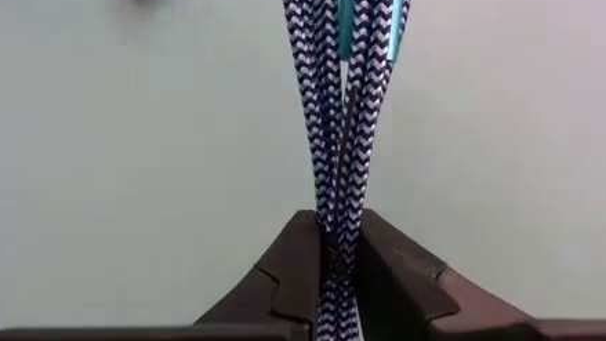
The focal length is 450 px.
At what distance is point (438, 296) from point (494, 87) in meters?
0.221

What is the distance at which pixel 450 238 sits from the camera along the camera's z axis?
240mm

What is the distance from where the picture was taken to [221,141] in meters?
0.236

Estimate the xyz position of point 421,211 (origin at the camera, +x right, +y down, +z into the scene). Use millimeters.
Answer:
(64, 22, 242)

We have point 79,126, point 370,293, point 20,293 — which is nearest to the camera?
point 370,293

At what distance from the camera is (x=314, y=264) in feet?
0.253

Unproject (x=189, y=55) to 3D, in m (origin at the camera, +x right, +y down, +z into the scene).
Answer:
(-0.064, -0.065, 0.250)

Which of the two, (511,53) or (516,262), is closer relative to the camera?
(516,262)

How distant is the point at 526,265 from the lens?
0.231 m

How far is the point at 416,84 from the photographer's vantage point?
25.4cm

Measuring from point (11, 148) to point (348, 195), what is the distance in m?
0.222

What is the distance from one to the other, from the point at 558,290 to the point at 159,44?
0.249m

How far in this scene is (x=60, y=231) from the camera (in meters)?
0.223

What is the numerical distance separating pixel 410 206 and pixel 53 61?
21.7cm

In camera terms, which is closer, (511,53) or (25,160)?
(25,160)

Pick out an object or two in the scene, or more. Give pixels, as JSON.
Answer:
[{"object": "dark blue-and-white braided USB-C cable", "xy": [338, 79]}]

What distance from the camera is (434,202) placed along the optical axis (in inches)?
9.60

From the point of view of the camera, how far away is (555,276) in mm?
227
